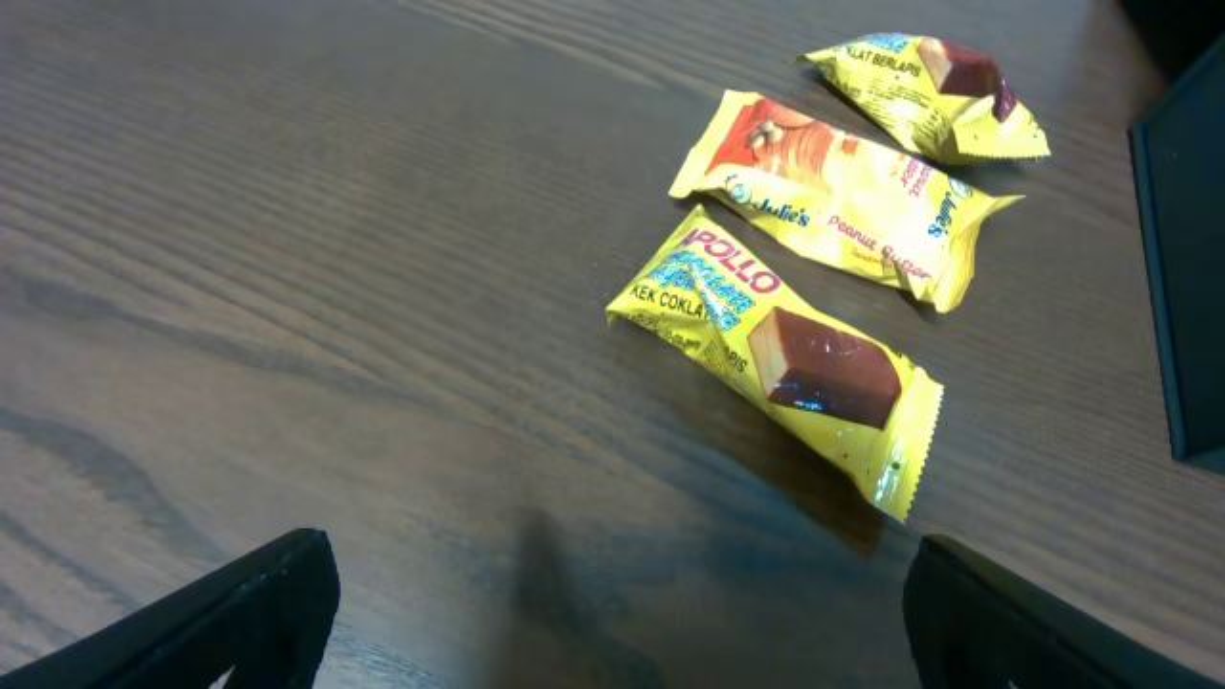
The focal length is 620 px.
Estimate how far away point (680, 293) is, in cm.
19.5
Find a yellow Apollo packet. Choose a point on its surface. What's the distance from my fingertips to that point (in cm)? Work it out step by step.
Where the fingertips would meet: pixel (610, 565), depth ≈ 9.5 cm
Yellow Apollo packet: pixel (835, 385), depth ≈ 18.6 cm
Ahead = object depth - fingertip depth = 18.6 - 9.5 = 9.1 cm
Right of the fingertips ≈ 6.7 cm
Down from the fingertips ≈ -2.2 cm
Distance = sqrt(ahead^2 + right^2 + down^2) = sqrt(9.1^2 + 6.7^2 + (-2.2)^2) = 11.5 cm
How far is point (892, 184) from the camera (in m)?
0.216
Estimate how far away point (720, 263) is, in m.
0.193
